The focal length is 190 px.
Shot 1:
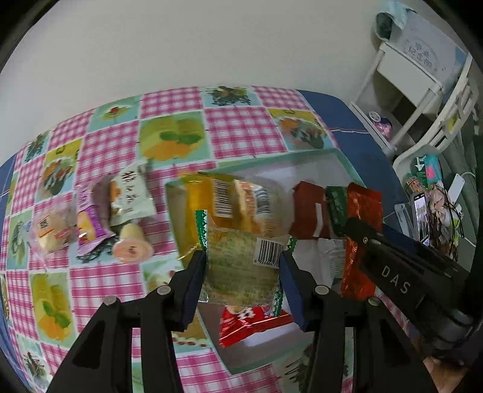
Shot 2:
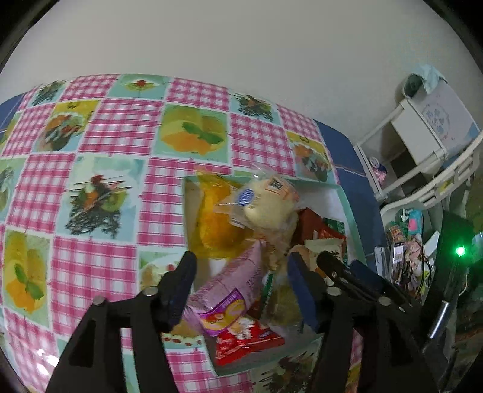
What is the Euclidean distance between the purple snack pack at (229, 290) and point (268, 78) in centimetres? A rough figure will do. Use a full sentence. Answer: Measured in 3D, the distance from the purple snack pack at (229, 290) to point (268, 78) is 42 centimetres.
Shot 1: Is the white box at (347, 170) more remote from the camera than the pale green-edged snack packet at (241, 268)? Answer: yes
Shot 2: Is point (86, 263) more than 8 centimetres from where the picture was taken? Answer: yes
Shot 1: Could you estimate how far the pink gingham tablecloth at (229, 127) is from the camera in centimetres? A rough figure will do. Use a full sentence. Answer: The depth of the pink gingham tablecloth at (229, 127) is 30 centimetres.
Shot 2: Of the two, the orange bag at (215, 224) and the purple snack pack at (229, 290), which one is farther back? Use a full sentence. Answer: Given the orange bag at (215, 224) and the purple snack pack at (229, 290), the farther one from the lens is the orange bag.
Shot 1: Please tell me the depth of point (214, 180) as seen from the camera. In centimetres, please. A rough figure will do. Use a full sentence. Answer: The camera's distance to point (214, 180) comes out to 21 centimetres.
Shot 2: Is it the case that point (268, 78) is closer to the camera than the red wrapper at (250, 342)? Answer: no
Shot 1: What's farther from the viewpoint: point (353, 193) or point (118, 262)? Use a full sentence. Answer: Comparing point (353, 193) with point (118, 262), the object at greater depth is point (118, 262).
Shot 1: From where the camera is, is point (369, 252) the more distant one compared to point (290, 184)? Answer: no
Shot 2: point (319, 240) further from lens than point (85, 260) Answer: yes
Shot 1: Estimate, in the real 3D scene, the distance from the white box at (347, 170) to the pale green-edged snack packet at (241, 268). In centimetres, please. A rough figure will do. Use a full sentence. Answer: The straight-line distance between the white box at (347, 170) and the pale green-edged snack packet at (241, 268) is 28 centimetres.
